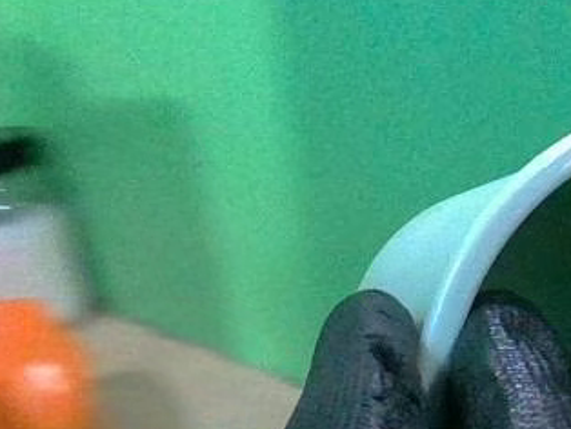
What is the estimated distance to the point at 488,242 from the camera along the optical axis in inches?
3.25

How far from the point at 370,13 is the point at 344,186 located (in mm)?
83

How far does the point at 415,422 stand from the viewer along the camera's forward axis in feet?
0.219

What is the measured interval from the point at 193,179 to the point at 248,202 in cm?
5.1

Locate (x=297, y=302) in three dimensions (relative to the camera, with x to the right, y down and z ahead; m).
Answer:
(0.007, 0.050, 0.413)

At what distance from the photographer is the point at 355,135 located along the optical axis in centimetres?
34.5

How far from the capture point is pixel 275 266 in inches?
16.52

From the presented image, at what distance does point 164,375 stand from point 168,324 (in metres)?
0.057

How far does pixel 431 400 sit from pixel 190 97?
0.376 m

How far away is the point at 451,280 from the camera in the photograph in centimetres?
8.1

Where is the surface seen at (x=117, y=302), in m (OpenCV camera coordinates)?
(-0.128, 0.069, 0.587)

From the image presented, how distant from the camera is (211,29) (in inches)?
16.05

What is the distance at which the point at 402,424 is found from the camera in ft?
0.214

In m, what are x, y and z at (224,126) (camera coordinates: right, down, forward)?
(-0.033, -0.048, 0.420)

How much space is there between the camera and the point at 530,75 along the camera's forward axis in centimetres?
26.7

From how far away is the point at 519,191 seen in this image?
0.083 meters

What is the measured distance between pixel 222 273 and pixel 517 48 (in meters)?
0.250
